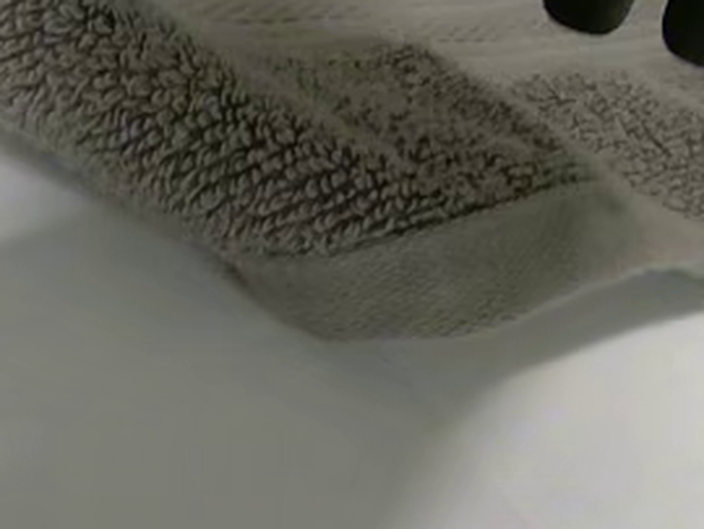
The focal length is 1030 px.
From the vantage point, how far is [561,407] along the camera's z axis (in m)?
0.182

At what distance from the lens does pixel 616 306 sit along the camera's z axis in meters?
0.203

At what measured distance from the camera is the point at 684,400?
198 mm

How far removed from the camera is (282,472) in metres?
0.152

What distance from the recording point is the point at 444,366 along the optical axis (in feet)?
0.577

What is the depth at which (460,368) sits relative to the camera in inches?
6.97

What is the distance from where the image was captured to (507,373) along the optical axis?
0.181 meters
